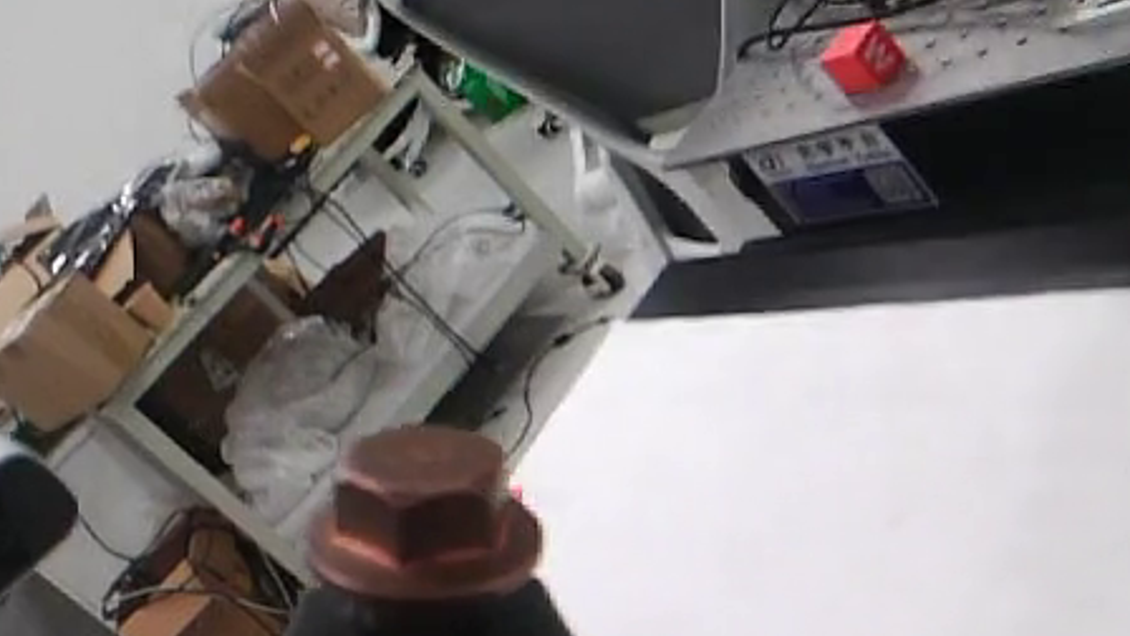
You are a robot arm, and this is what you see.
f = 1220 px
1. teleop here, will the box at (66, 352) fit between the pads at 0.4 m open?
Yes.
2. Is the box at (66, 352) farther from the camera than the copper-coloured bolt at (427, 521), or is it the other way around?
The box.
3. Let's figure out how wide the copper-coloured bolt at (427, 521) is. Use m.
Approx. 0.017 m.
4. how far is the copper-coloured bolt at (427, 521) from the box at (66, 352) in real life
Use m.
Approx. 1.928 m.
